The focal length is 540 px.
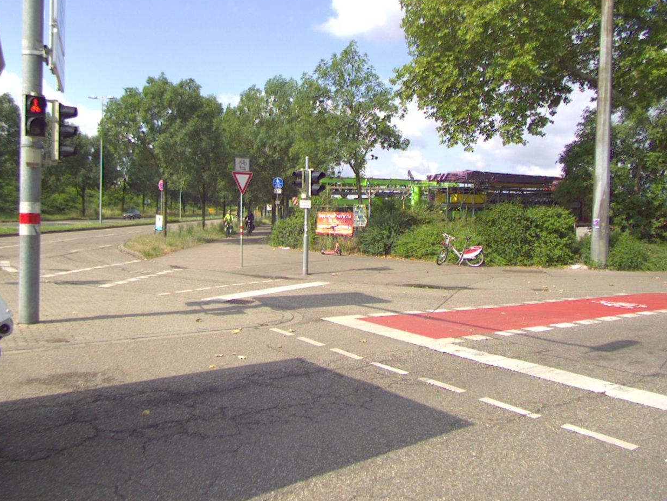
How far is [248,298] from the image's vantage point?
10901mm

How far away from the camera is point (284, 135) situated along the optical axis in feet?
95.6

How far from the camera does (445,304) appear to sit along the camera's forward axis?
37.0ft

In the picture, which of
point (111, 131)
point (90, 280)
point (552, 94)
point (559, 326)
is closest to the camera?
point (559, 326)

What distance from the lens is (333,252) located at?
22052 mm

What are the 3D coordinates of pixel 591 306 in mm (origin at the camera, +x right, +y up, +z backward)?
(4977, -1044, -11337)

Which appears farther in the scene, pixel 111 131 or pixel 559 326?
pixel 111 131

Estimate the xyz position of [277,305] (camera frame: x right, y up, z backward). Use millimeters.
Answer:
(-1072, -984, -10060)

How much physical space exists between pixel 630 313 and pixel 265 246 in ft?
60.6

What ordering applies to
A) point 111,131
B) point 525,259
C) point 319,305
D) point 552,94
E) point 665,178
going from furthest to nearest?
point 552,94
point 111,131
point 665,178
point 525,259
point 319,305

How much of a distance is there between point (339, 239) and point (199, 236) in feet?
43.8

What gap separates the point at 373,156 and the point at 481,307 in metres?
12.6

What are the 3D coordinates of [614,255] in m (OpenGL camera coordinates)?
(9.17, -0.12, -19.16)

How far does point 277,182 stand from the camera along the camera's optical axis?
29106mm

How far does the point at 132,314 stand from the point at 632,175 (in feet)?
62.7

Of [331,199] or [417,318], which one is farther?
[331,199]

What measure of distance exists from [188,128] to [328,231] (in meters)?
8.38

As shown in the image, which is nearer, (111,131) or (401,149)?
(401,149)

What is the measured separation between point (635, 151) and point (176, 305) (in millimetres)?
19287

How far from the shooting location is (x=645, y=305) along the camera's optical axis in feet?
38.9

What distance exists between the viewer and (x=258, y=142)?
2966 cm

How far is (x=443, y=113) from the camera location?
22.2m

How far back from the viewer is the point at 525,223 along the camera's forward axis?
19.7 meters
